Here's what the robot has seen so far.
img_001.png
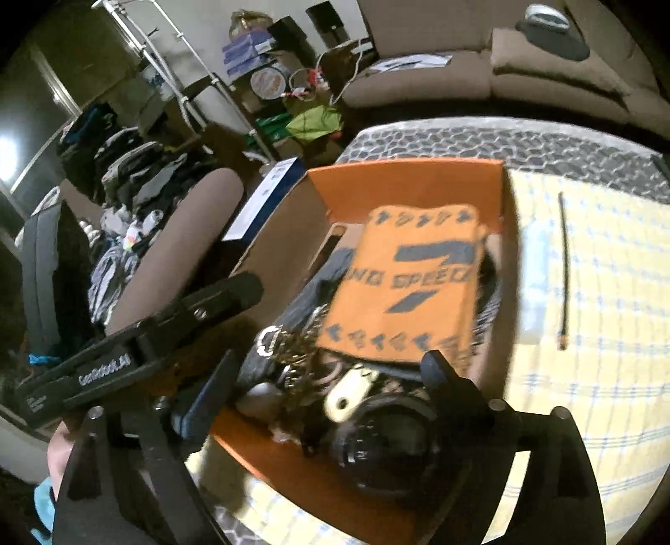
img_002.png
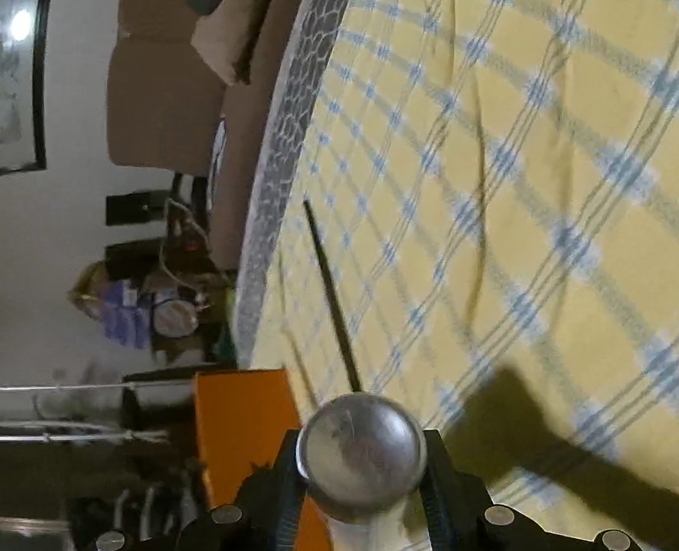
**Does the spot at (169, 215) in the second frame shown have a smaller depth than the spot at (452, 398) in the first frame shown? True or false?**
False.

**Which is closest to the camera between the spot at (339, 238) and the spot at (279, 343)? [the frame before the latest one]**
The spot at (279, 343).

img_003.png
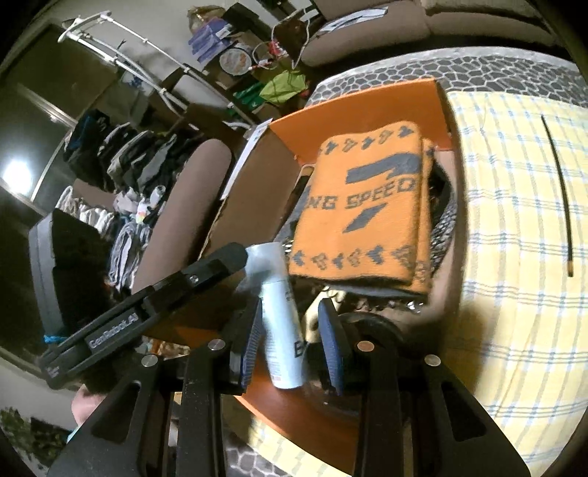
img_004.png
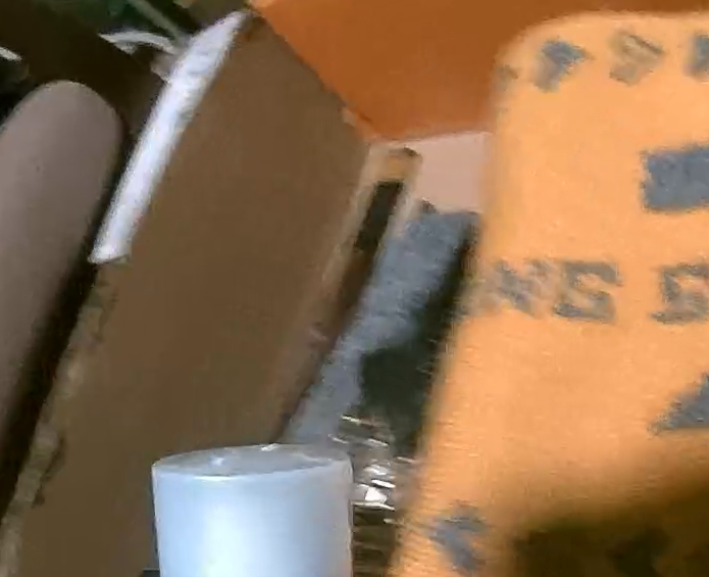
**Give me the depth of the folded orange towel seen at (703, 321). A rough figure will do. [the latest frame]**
Roughly 9 centimeters.

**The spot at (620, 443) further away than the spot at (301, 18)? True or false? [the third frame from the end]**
False.

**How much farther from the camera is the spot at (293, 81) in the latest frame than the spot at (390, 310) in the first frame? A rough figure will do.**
8 centimeters.

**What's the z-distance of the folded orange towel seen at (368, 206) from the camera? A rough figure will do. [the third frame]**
Roughly 15 centimeters.

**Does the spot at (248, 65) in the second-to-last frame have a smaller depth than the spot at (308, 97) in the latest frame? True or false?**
False.

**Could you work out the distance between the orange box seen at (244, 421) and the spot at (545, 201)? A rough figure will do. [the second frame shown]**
Roughly 31 centimeters.

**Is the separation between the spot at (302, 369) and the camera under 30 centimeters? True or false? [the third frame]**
True.

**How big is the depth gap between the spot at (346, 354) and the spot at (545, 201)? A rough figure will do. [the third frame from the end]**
Roughly 14 centimeters.

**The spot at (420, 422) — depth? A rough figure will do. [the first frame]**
Roughly 13 centimeters.

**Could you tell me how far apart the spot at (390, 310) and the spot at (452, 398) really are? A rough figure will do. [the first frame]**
Roughly 10 centimeters.

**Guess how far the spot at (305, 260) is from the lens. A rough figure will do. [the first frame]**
Roughly 33 centimeters.

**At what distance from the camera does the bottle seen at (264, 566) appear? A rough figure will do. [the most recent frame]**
Roughly 9 centimeters.

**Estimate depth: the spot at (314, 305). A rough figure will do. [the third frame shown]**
Roughly 18 centimeters.

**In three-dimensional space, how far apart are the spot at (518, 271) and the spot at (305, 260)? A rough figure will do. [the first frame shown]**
Roughly 25 centimeters.

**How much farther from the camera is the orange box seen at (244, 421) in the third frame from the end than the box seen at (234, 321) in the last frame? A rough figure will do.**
10 centimeters.

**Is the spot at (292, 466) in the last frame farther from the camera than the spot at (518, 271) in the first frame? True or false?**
False.

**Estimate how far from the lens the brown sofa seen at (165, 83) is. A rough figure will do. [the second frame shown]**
Roughly 131 centimeters.

